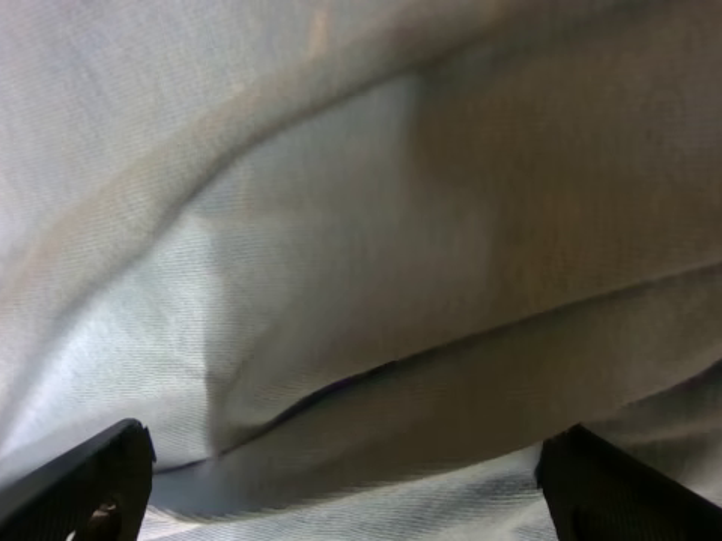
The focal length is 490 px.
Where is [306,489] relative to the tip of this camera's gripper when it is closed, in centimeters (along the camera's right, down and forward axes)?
(-1.0, 1.6, 1.7)

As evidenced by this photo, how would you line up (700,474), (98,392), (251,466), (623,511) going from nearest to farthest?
(623,511) → (700,474) → (251,466) → (98,392)

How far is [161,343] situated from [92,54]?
0.068 m

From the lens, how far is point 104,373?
0.135m

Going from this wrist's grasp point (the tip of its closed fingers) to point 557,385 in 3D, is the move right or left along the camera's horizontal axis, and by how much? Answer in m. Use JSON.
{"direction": "right", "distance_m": 0.038}

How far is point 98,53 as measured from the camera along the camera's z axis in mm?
93

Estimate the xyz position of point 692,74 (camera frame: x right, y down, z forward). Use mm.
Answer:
(46, -27, 68)

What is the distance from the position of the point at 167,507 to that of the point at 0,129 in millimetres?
102

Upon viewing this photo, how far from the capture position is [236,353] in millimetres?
117

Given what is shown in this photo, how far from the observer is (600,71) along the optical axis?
0.233 ft

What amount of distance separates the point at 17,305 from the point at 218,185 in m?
0.075

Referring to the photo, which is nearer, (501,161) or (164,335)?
(501,161)

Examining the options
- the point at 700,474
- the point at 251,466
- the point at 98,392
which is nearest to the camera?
the point at 700,474

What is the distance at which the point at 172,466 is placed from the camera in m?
0.139

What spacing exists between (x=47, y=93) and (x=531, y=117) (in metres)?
0.097

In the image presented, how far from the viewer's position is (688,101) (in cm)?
6.9

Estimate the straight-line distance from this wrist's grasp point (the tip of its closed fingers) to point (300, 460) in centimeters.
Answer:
2.2

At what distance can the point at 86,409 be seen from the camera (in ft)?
0.478

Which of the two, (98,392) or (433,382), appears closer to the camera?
(433,382)

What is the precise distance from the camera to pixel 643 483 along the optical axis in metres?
0.068

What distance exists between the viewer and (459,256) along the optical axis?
0.287 ft

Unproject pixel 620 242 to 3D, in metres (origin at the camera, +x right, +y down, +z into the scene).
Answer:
(0.040, -0.004, 0.077)

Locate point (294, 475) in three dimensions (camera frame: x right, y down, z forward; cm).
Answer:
(-1.6, 4.8, 11.2)

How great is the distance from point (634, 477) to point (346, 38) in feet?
0.261

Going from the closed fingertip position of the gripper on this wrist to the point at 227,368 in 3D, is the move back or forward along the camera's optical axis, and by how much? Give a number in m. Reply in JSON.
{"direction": "forward", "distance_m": 0.025}

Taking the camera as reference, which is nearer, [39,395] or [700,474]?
[700,474]
